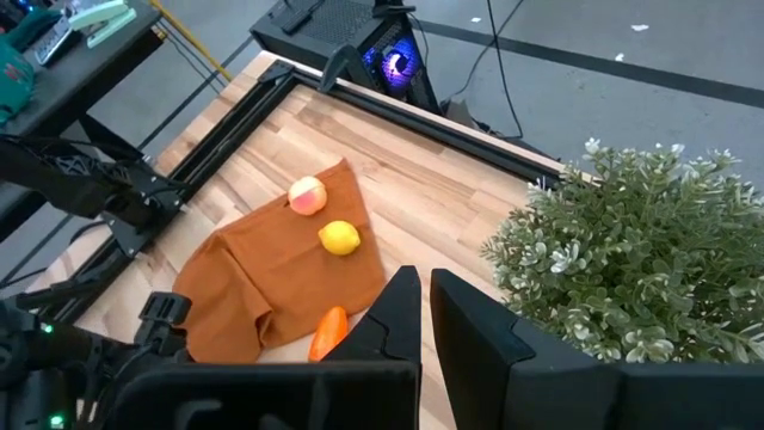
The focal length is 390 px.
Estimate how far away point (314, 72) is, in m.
0.710
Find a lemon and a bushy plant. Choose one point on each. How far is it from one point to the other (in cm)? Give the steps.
Lemon: pixel (338, 234), depth ≈ 48.4 cm
Bushy plant: pixel (627, 256), depth ≈ 20.8 cm
Gap across the image ≈ 18.4 cm
Depth gap = 48.4 − 20.8 = 27.6 cm
Total distance = √(gap across the image² + depth gap²) = √(18.4² + 27.6²) = 33.2 cm
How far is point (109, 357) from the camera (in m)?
0.356
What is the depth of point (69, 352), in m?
0.329
